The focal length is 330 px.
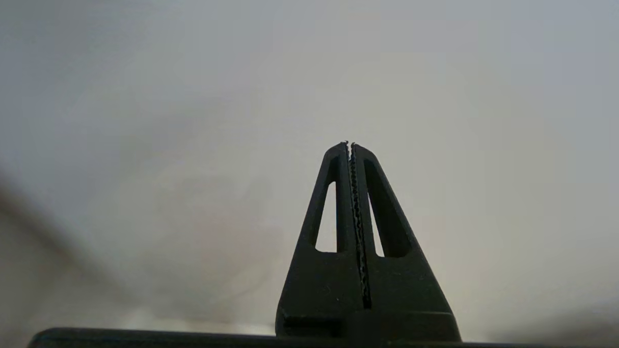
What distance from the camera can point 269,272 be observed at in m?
0.520

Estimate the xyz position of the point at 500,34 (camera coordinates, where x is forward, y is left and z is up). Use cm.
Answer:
(21.5, -12.9, 9.4)

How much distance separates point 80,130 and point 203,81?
5.41 inches

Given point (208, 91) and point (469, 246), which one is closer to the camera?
point (208, 91)

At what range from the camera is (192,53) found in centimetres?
20.5

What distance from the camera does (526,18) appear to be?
210 mm

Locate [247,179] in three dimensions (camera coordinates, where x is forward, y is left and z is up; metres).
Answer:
(0.310, 0.059, -0.005)

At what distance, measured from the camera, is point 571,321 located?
1.989 feet

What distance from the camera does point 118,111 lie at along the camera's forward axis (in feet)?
0.834

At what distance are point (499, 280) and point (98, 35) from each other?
21.29 inches

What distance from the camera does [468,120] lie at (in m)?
0.226

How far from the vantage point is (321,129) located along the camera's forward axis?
24.8 centimetres

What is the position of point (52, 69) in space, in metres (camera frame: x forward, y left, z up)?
(0.228, 0.180, 0.073)

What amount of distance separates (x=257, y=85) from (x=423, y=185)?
16.9 centimetres

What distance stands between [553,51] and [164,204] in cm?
37.9

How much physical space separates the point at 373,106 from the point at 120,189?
0.287 meters

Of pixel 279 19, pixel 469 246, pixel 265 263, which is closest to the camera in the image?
pixel 279 19

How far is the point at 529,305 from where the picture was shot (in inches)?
21.59

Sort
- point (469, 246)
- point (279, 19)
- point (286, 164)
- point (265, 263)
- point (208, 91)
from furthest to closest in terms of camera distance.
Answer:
point (265, 263), point (469, 246), point (286, 164), point (208, 91), point (279, 19)

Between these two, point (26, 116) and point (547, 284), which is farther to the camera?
point (547, 284)

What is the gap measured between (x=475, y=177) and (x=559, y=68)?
10.1 cm

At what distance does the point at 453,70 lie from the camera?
0.205m

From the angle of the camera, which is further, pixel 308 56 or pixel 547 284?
pixel 547 284
